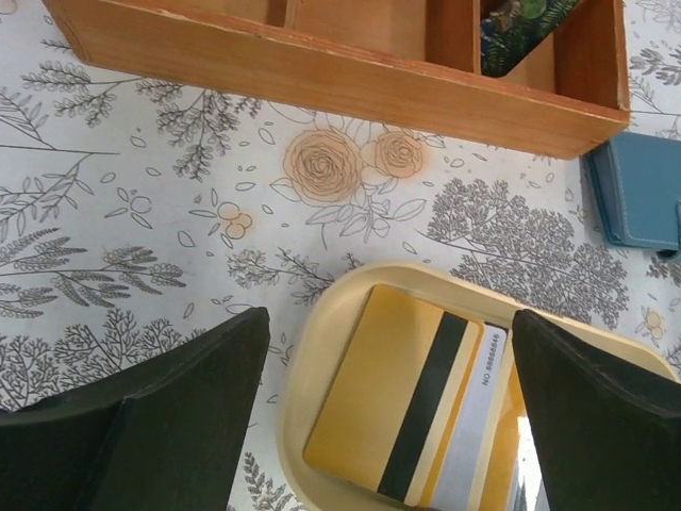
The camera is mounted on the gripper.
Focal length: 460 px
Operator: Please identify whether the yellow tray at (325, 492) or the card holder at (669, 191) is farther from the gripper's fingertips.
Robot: The card holder.
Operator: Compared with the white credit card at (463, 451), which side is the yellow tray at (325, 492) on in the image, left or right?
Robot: Left.
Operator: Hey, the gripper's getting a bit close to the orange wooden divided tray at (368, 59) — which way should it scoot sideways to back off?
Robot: Right.
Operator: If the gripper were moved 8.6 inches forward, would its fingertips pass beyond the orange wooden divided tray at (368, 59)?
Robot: Yes.
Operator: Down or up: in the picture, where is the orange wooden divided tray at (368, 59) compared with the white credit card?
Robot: Up.
